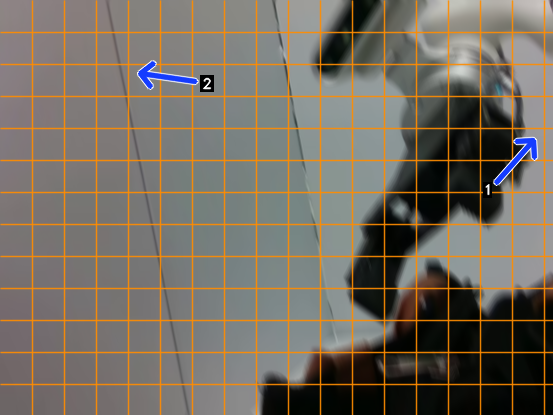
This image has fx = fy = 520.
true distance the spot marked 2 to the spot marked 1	578 millimetres.
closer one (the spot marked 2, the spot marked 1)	The spot marked 2.
